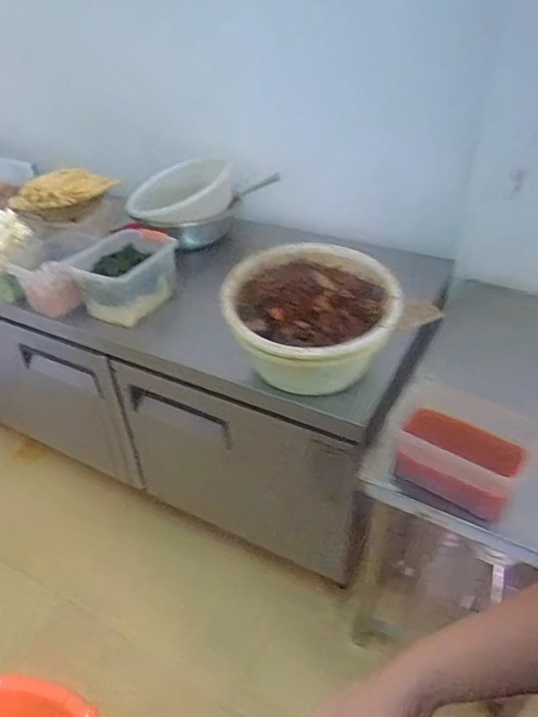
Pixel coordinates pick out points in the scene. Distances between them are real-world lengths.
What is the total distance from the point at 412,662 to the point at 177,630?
3.625 feet

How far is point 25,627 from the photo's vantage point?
4.851 ft

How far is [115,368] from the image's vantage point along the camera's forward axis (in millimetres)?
1285

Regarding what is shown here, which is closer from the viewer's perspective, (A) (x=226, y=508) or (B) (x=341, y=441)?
(B) (x=341, y=441)

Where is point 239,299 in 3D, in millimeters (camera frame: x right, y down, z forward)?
(-56, -111, 979)

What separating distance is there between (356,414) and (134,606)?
2.910 ft

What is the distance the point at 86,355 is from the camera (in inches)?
52.32

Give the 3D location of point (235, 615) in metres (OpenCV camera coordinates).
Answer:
(-0.088, 0.681, 1.382)

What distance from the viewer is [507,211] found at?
107.4 cm

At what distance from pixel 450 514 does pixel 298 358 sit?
0.355 metres

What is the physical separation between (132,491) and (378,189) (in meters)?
1.136

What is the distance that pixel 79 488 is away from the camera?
1.718m

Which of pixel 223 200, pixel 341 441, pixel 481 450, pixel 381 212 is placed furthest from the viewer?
pixel 223 200

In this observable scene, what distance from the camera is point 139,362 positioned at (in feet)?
3.978

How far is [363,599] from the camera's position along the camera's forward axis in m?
1.326

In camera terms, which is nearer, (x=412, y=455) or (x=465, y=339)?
(x=412, y=455)

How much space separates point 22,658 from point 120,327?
0.879m

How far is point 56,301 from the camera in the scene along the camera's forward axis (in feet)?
4.180

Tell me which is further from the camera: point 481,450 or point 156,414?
point 156,414

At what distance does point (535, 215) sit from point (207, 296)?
744 mm

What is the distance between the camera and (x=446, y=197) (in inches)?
42.38

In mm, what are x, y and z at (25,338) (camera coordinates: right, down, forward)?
(-656, -53, 1406)

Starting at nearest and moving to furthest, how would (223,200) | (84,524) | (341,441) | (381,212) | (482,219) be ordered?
(341,441), (482,219), (381,212), (223,200), (84,524)
